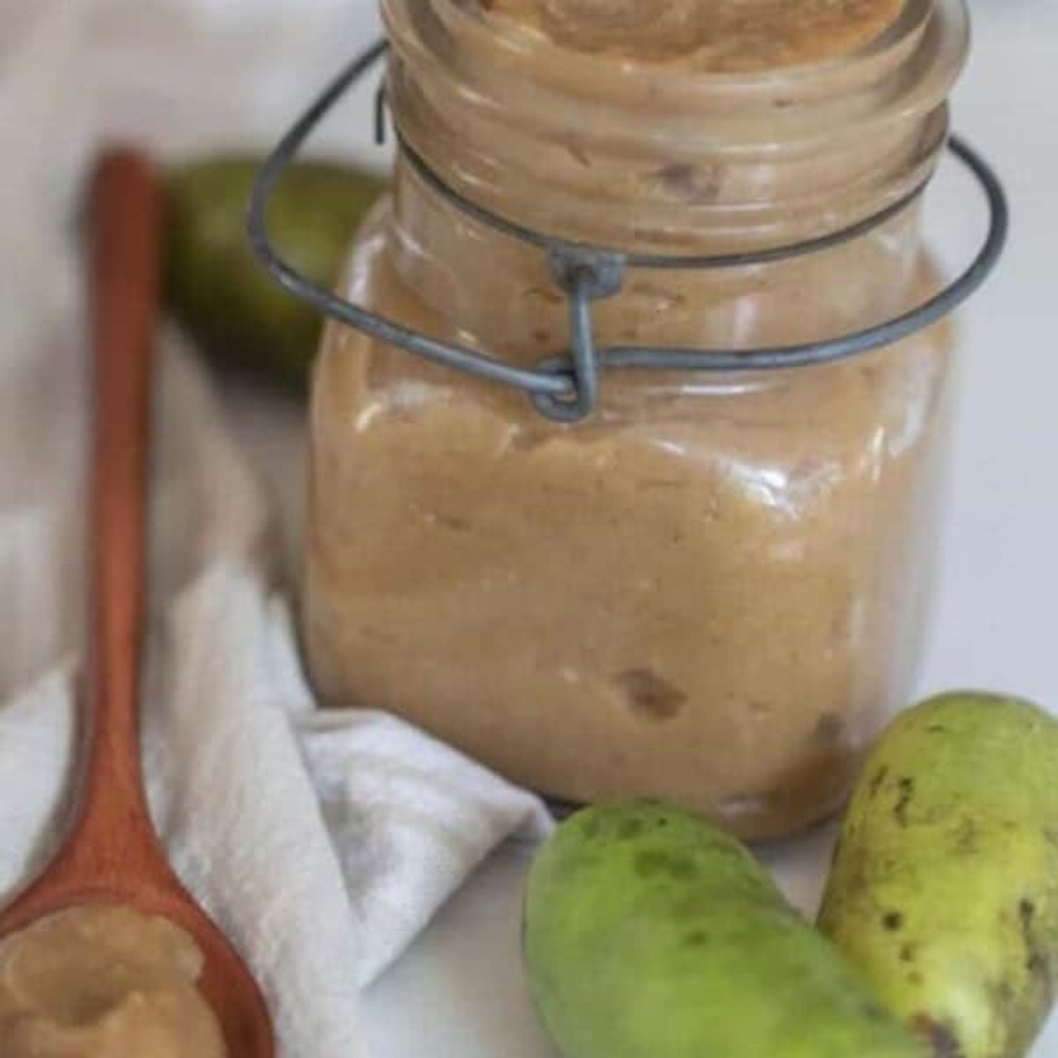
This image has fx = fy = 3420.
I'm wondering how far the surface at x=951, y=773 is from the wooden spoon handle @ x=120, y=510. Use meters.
roughly 0.159 m

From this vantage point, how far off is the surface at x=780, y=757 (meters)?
roughly 0.510 m

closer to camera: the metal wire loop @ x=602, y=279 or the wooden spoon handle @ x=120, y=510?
the metal wire loop

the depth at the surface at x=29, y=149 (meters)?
roughly 0.645 m

